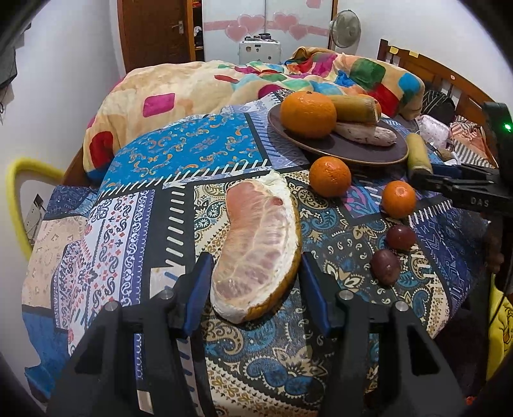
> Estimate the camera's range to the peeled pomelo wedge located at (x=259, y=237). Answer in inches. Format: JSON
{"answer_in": 4.5}
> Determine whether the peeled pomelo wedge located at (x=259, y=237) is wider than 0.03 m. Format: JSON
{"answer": true}
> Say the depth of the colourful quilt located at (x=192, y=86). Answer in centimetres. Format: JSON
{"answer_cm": 45.9}
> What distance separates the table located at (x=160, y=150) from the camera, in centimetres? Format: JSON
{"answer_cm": 22.3}
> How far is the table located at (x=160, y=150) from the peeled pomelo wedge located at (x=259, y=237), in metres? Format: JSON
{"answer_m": 0.188}
